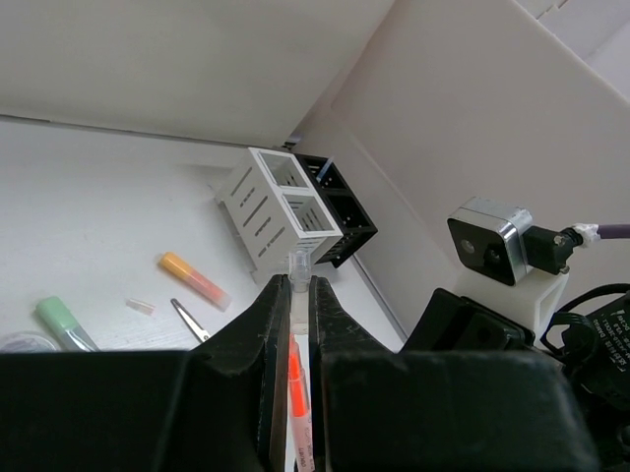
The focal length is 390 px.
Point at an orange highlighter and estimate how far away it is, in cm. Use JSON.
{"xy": [171, 263], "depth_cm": 54.6}
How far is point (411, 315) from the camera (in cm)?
85.6
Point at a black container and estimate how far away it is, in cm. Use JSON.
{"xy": [357, 228], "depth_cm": 69.3}
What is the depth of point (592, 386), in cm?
22.2
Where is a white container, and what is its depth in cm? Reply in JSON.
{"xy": [281, 216], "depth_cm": 59.7}
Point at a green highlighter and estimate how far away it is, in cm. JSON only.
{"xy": [51, 309], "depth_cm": 41.6}
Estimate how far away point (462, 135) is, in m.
0.75
